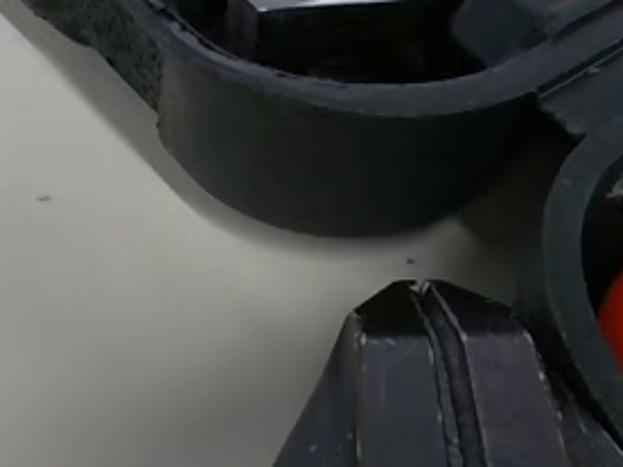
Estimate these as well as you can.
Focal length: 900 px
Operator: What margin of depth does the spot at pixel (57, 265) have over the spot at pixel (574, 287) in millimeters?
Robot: That's about 27 mm.
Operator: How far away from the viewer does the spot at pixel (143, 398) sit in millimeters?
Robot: Approximately 98 mm.
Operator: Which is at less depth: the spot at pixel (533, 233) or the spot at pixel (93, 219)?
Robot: The spot at pixel (533, 233) is nearer the lens.
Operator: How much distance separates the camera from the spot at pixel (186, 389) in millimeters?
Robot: 99 mm, roughly.
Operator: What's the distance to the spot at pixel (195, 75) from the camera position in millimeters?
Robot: 97 mm from the camera.
